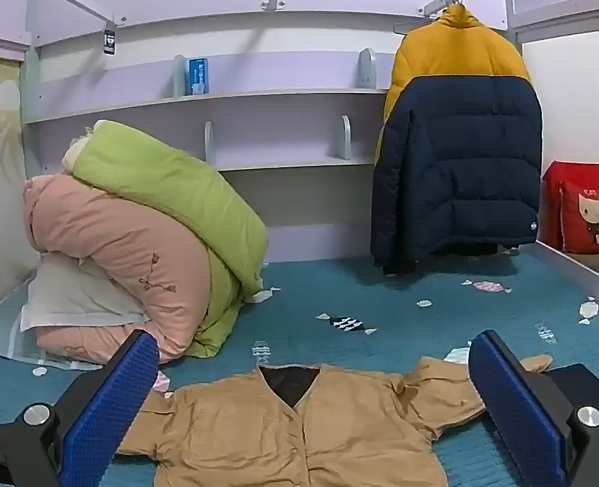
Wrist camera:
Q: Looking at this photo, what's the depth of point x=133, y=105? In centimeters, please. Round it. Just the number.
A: 113
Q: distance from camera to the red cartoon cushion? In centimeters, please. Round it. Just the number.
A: 137
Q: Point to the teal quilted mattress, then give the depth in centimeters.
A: x=378, y=317, 107 cm
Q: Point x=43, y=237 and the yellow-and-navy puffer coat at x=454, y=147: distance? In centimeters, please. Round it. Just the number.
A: 119
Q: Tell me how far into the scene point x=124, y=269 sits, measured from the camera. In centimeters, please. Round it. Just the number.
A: 83
